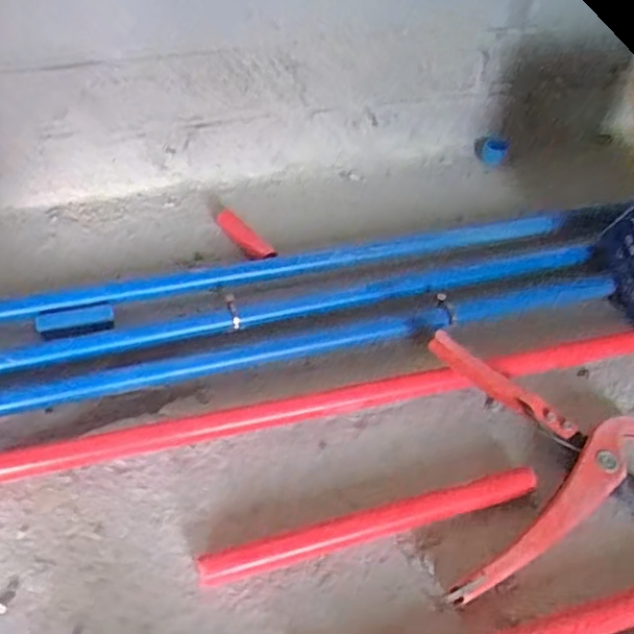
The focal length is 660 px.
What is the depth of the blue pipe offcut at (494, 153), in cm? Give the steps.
Edges: (476, 151), (508, 151)
Real size ~ 3.7 cm
Size in pixels = 508 - 476 = 32 px
Distance from the camera = focal length * real size / size in pixels = 660 * 3.7 / 32 = 76.3 cm
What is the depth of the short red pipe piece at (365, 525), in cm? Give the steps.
Edges: (199, 574), (536, 479)
Real size ~ 23.9 cm
Size in pixels = sqrt((536 - 199)**2 + (574 - 479)**2) = 350 px
Distance from the camera = focal length * real size / size in pixels = 660 * 23.9 / 350 = 45.1 cm
